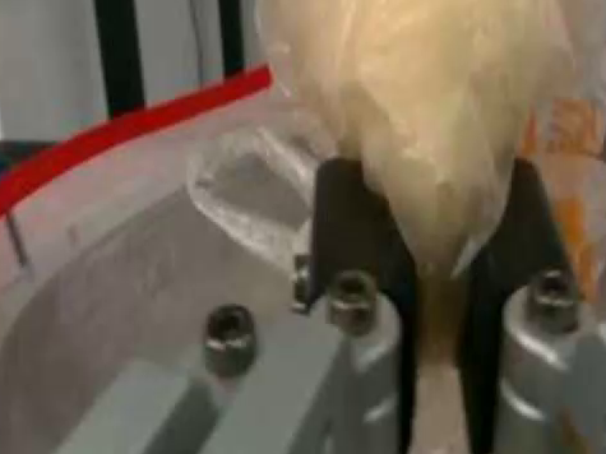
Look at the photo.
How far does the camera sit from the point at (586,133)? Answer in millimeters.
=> 137 mm.
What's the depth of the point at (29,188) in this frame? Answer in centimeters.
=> 22.9 cm.
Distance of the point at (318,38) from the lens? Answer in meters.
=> 0.125 m.
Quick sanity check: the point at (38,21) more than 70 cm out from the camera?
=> Yes.
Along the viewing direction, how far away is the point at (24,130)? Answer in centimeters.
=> 83.3 cm.
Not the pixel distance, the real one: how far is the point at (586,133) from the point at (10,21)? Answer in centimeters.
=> 79.9 cm.
